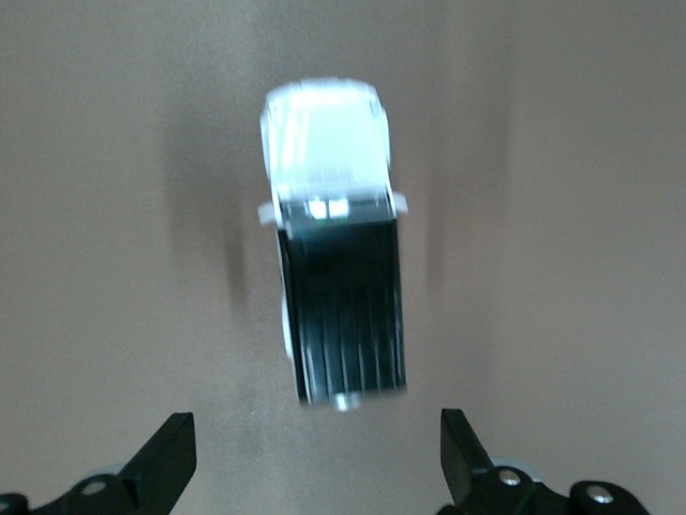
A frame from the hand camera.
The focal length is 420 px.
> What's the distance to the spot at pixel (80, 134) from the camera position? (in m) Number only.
0.177
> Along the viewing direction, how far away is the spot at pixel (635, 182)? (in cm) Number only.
20.8
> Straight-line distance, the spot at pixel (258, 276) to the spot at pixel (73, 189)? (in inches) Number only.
3.5
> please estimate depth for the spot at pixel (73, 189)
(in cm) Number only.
18.1
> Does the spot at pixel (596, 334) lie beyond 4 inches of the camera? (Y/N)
Y
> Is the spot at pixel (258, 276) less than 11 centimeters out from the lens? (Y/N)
N
